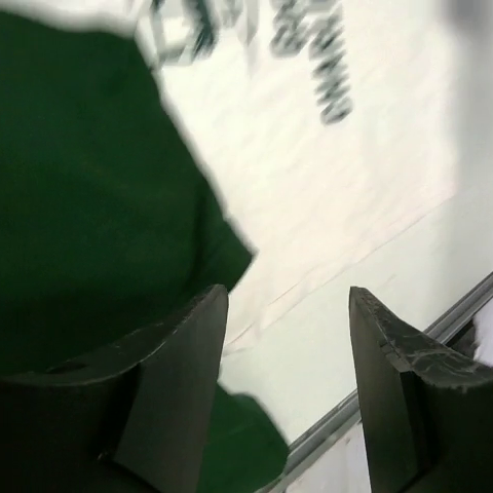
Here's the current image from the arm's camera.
<question>Tell me how much farther the gripper must advance to line up with the green cloth at pixel (105, 228).</question>
<answer>About 2.5 inches along the axis.</answer>
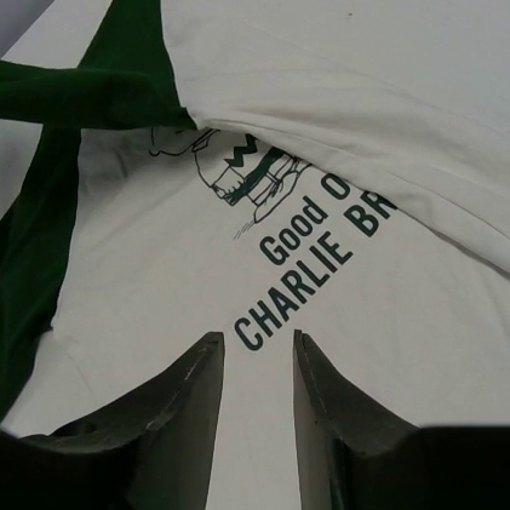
<question>Tell me how much farther the gripper must advance to line up with the green cloth at pixel (122, 85).</question>
<answer>About 12.2 inches along the axis.</answer>
